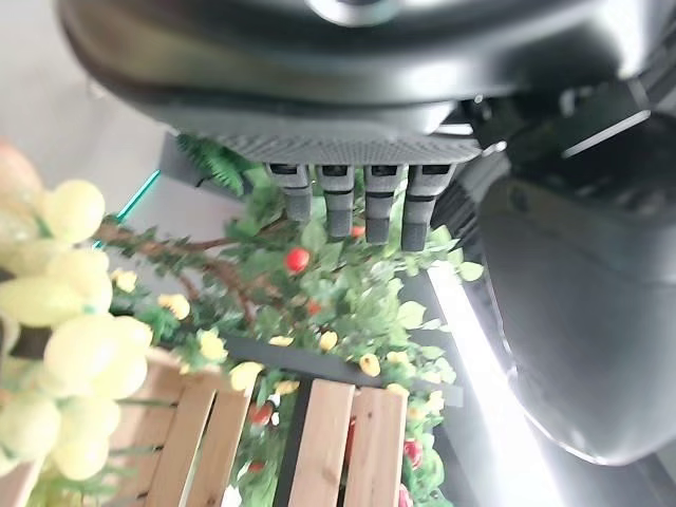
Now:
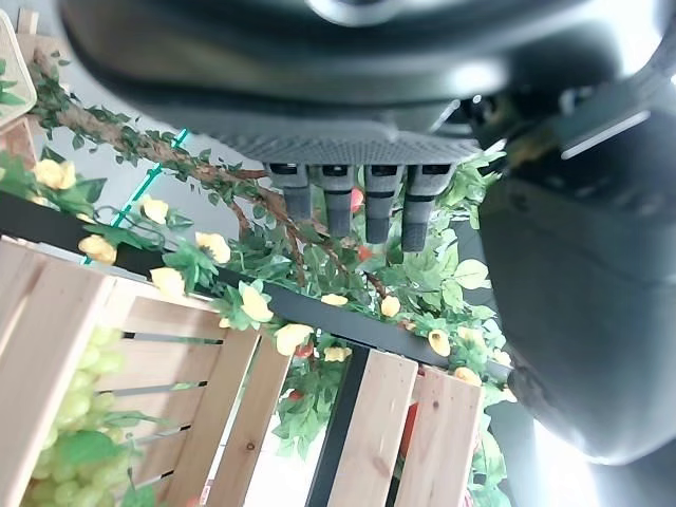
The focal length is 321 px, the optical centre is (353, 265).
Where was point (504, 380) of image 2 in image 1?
[429, 392]
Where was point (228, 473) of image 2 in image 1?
out of view
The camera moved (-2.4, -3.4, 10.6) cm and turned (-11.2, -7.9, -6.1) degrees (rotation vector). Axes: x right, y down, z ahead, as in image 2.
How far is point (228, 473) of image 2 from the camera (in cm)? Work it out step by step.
Same point in image 1: out of view, so can't triangulate
Depth: about 49.6 cm
